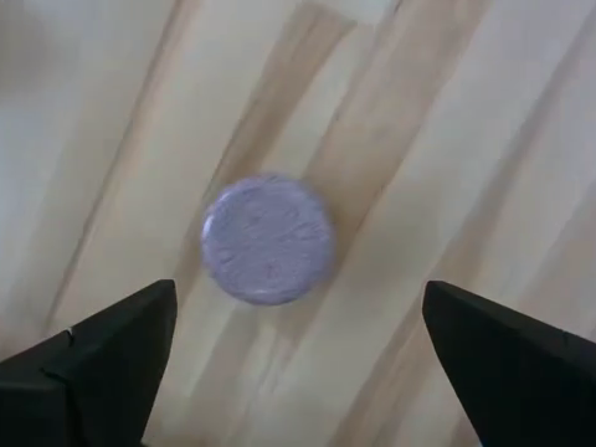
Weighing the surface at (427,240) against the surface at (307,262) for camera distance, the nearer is the surface at (307,262).
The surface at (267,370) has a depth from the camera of 237 mm.
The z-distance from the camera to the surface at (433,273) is 232 mm.
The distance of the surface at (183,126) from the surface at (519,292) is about 209 mm.
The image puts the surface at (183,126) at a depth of 216 mm.
